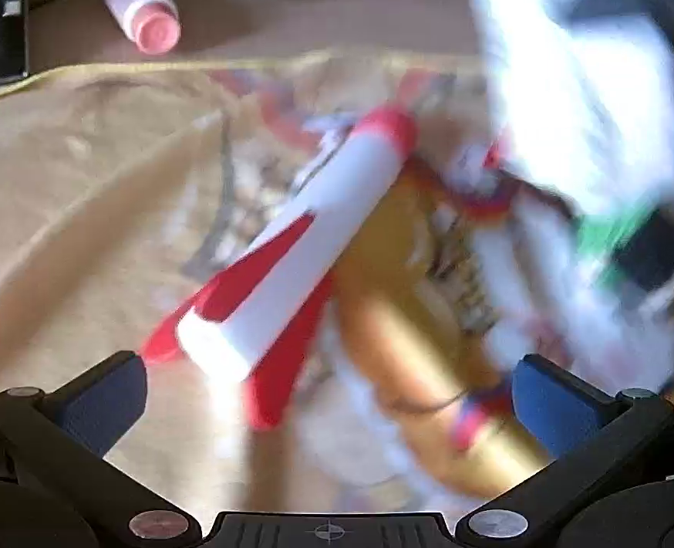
The 3D distance between the spot at pixel x=395, y=71 and the spot at pixel x=214, y=307 comes to 219 mm.
The spot at pixel x=656, y=417 appears at a camera distance of 81 mm.
Out of the spot at pixel x=85, y=111 and the spot at pixel x=652, y=21, closest to the camera is the spot at pixel x=652, y=21.
The camera's distance to the spot at pixel x=395, y=71 comes out to 340 mm.
